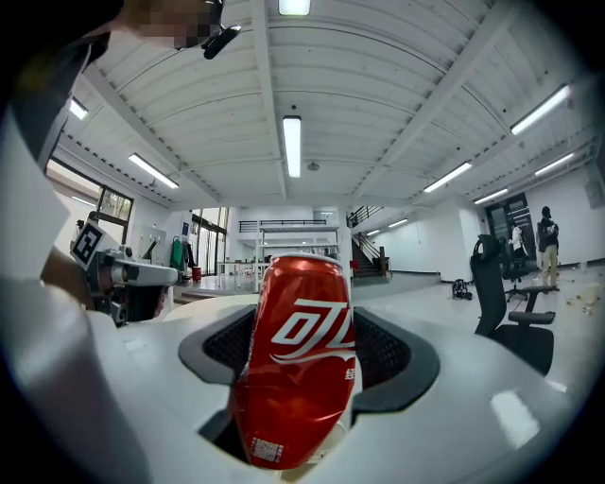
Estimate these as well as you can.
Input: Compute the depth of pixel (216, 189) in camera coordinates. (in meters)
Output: 3.213
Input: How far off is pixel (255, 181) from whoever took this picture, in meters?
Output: 3.048
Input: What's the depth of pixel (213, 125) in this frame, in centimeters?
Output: 144.8
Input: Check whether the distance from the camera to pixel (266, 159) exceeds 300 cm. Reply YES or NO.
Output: NO.
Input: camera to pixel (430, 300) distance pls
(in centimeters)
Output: 242.3
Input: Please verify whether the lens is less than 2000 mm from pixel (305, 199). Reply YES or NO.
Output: NO.
